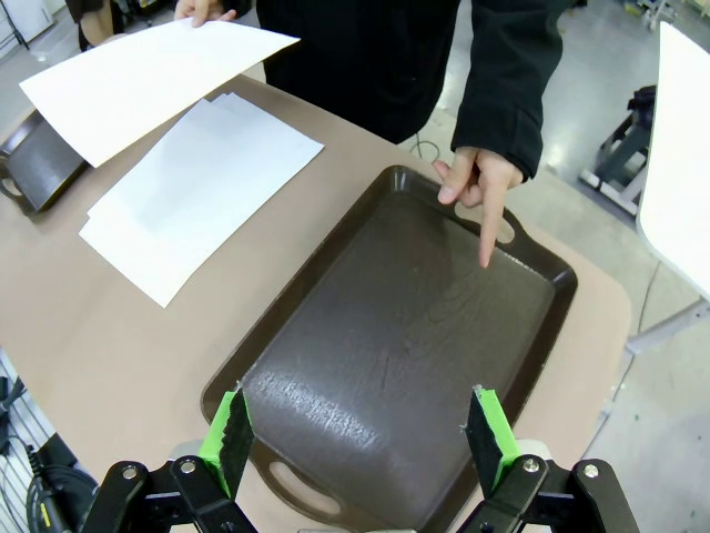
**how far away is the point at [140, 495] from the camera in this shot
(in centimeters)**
7.7 centimeters

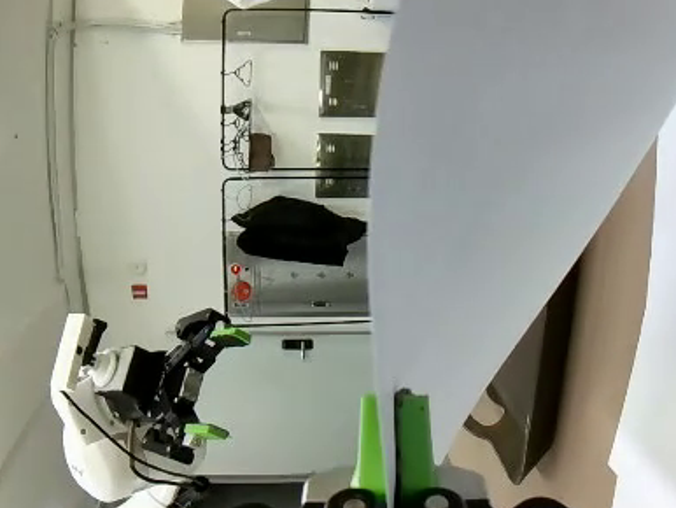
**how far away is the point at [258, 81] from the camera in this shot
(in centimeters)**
423.1 centimeters

